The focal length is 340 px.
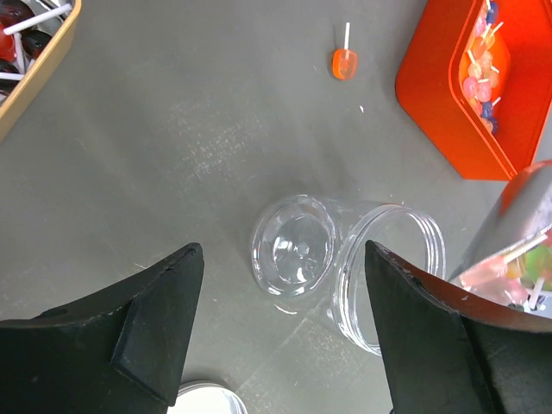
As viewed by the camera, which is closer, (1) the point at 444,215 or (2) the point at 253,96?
(2) the point at 253,96

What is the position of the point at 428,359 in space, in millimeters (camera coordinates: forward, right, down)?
(83, 37, 38)

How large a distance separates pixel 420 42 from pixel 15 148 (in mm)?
319

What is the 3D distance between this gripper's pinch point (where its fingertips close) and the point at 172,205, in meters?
0.091

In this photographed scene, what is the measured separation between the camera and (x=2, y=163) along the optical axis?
0.159m

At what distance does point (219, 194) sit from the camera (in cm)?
22.4

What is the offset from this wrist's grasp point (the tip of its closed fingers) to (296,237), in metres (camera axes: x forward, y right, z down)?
(0.116, 0.012, 0.004)

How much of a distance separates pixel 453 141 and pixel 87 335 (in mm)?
359

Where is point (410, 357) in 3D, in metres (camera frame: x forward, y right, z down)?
(0.094, 0.037, 0.042)

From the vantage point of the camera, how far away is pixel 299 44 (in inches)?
9.77

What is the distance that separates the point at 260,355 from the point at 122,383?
19.6cm

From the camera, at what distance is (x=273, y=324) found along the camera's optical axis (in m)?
0.262

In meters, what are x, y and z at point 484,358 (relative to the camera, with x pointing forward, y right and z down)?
(0.059, 0.036, 0.027)

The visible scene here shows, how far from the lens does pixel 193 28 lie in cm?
20.3

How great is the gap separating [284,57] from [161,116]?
100 mm

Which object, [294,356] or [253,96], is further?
[294,356]

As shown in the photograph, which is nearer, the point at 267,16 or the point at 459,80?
the point at 267,16

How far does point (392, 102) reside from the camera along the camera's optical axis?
0.314 metres

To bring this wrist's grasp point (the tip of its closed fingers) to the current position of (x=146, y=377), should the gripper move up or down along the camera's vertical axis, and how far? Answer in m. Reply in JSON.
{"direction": "down", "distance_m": 0.027}

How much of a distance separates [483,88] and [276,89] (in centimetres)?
29.1

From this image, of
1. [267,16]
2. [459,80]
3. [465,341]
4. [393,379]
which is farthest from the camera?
[459,80]

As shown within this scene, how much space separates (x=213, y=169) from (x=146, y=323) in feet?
0.467

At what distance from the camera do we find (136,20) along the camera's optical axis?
185 mm

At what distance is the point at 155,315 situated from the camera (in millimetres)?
96

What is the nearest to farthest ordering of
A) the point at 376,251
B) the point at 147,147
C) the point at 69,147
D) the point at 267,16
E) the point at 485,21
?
the point at 376,251 < the point at 69,147 < the point at 147,147 < the point at 267,16 < the point at 485,21

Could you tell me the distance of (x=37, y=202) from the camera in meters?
0.168

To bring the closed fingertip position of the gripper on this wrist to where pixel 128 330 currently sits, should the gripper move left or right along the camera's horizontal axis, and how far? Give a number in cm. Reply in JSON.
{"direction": "left", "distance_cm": 3.7}
